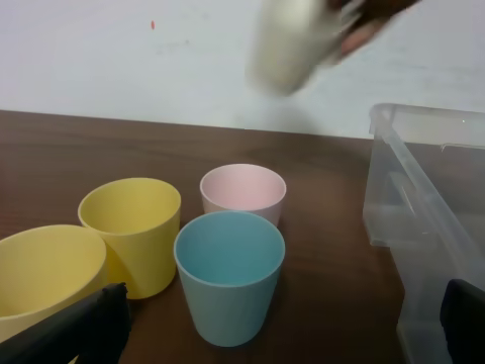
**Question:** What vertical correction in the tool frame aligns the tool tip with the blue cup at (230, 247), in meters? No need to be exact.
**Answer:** down 0.10 m

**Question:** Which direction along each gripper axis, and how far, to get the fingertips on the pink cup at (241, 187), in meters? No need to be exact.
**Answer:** left 0.04 m / down 0.09 m / forward 0.26 m

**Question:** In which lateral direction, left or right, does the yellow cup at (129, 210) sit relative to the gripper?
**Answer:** left

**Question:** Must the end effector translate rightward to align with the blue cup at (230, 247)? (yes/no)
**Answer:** no

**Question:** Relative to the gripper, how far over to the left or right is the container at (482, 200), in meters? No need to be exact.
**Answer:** right 0.26 m

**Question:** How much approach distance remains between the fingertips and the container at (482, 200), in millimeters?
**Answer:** approximately 289 mm

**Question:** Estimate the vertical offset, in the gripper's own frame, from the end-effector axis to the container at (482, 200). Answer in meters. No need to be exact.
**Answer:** down 0.13 m

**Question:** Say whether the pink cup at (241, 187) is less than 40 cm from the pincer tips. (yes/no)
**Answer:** yes

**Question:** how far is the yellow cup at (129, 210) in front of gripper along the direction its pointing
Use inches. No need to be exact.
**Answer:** approximately 8 in

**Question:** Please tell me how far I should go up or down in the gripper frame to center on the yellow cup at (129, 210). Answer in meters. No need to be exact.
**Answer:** down 0.09 m

